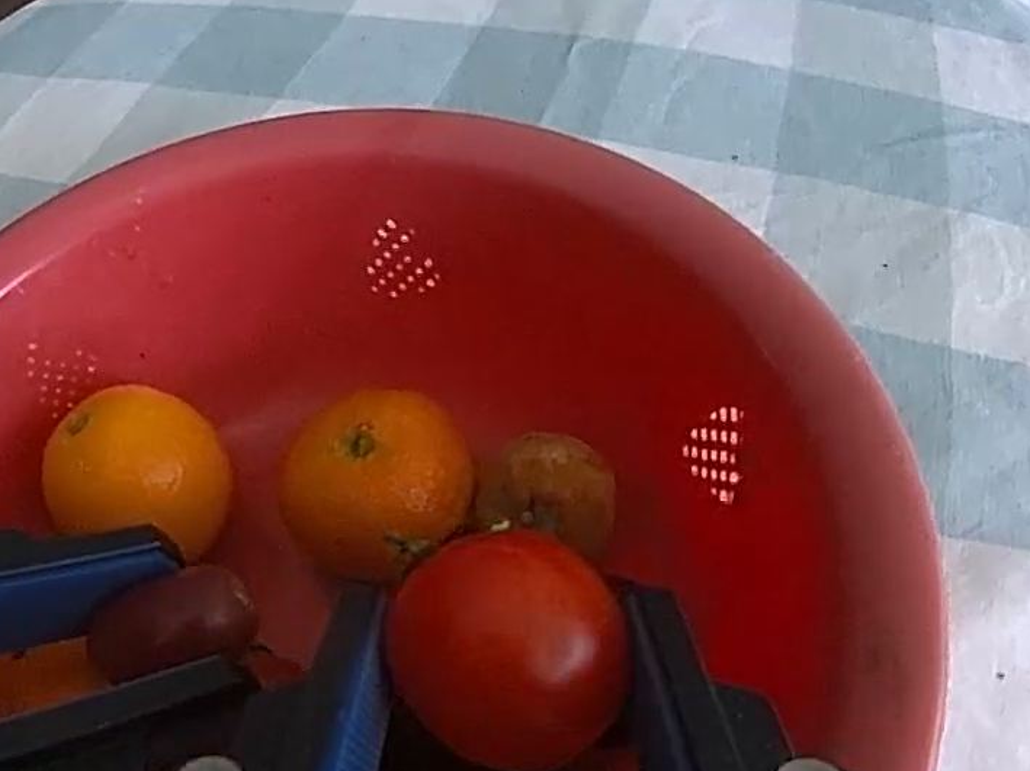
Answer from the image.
<question>Range to the round red tomato?
1: 7 centimeters 2: 10 centimeters</question>
<answer>2</answer>
<question>how wide would u say the round red tomato is
A rough figure will do.</question>
<answer>3 centimeters</answer>
